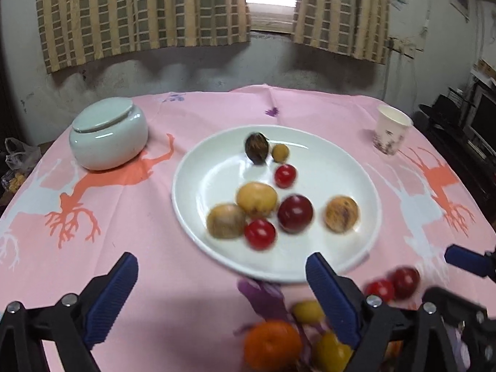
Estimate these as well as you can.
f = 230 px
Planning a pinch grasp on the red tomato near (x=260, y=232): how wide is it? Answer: 1.2 inches
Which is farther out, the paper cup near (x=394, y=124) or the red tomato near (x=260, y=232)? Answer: the paper cup
